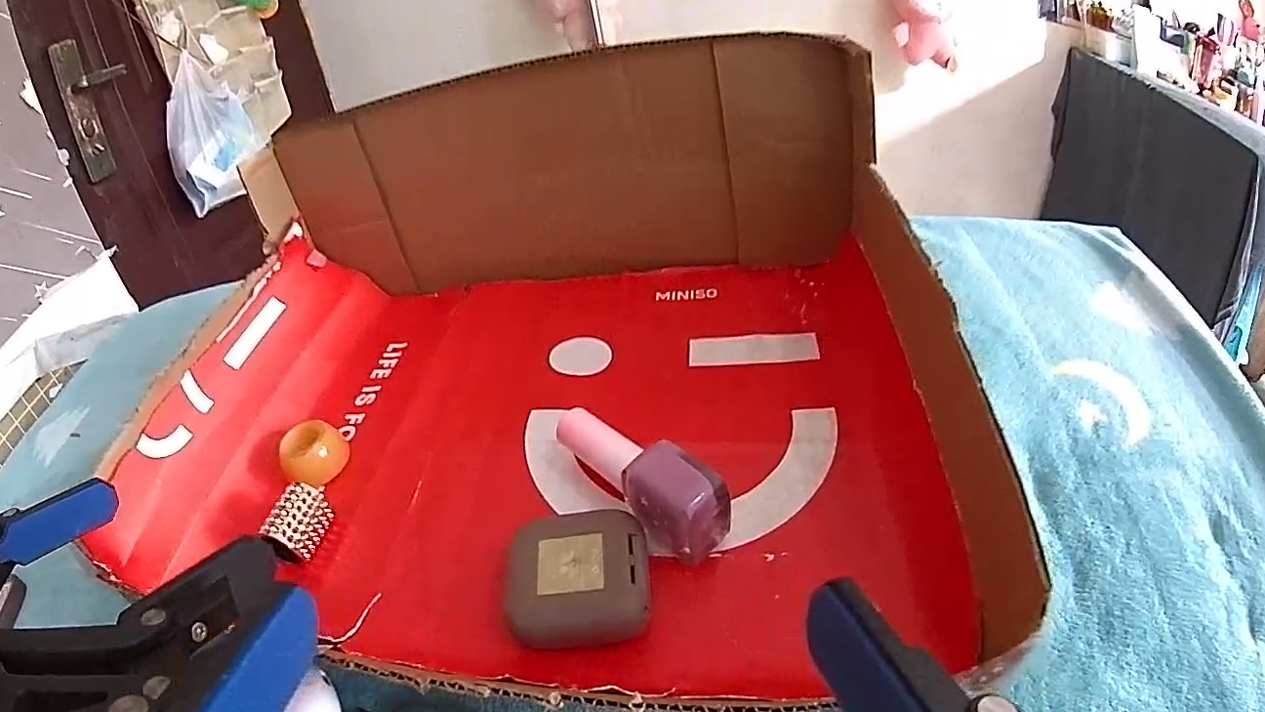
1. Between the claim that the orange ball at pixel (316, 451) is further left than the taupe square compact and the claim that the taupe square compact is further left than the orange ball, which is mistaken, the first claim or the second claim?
The second claim.
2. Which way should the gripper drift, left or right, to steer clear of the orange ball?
Right.
